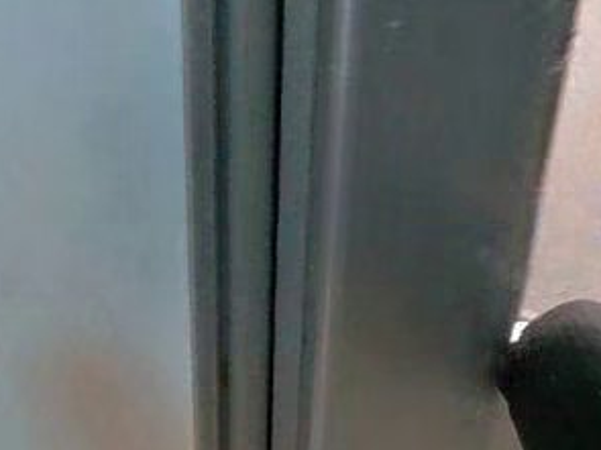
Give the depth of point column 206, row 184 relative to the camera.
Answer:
Estimated at 3.4 in.
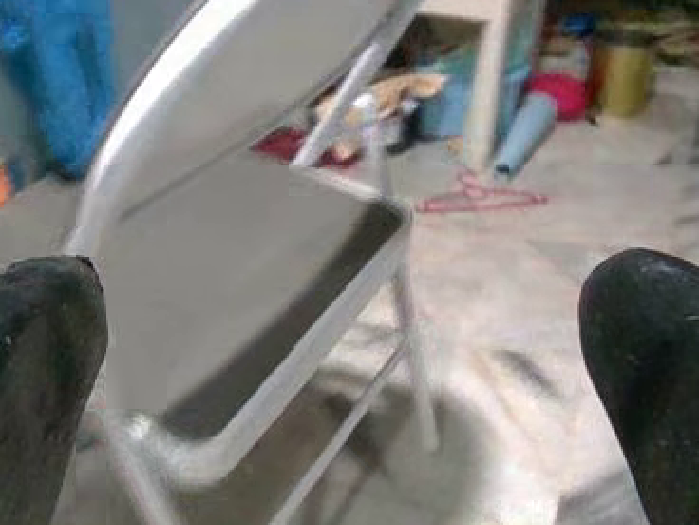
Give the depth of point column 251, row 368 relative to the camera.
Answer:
Estimated at 25.1 in.
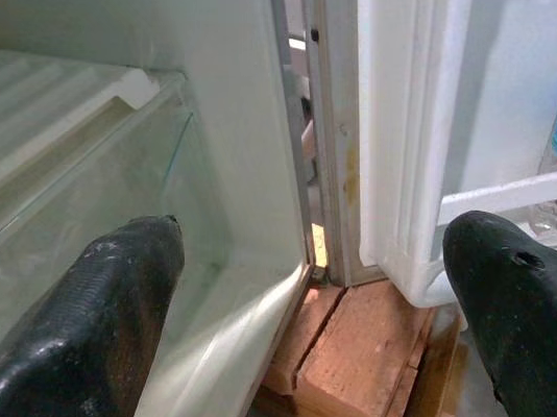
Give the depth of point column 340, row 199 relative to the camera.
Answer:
Estimated at 15.3 in.
